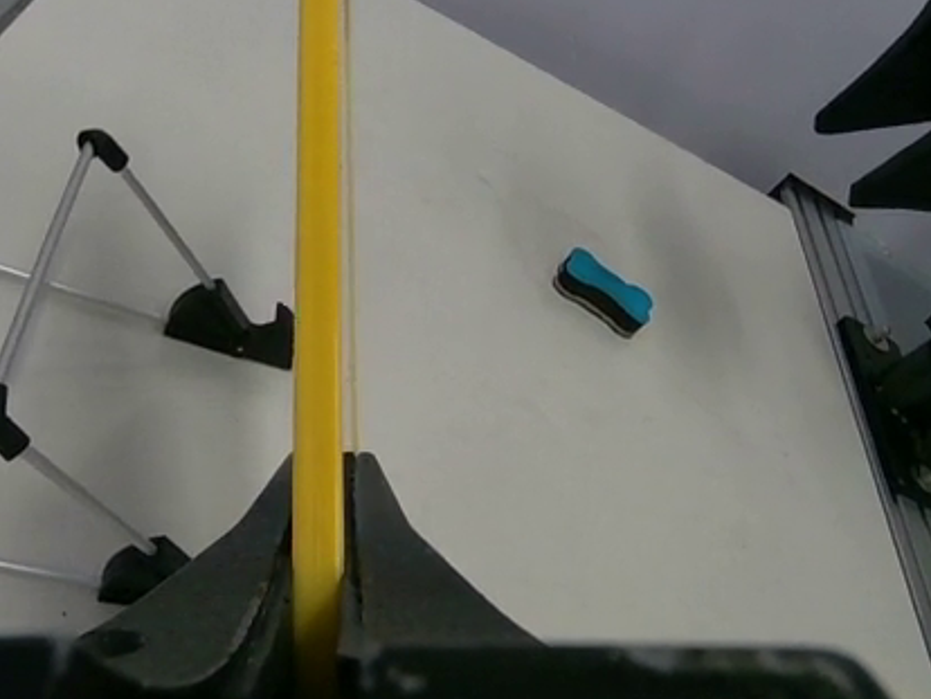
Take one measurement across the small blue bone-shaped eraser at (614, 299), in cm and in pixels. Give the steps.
Physical span ≈ 7.4 cm
Edges: (561, 263), (646, 321)
Apparent span = √((646 − 561)² + (321 − 263)²) = 103 px
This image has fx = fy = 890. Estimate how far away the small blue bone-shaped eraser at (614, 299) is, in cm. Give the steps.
Depth = focal length × physical span / apparent span = 890 × 7.4 / 103 = 63.9 cm
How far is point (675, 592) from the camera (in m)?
0.51
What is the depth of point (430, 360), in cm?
53.3
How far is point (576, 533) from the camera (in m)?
0.50
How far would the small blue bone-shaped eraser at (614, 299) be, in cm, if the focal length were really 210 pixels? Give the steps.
Depth = focal length × physical span / apparent span = 210 × 7.4 / 103 = 15.1 cm
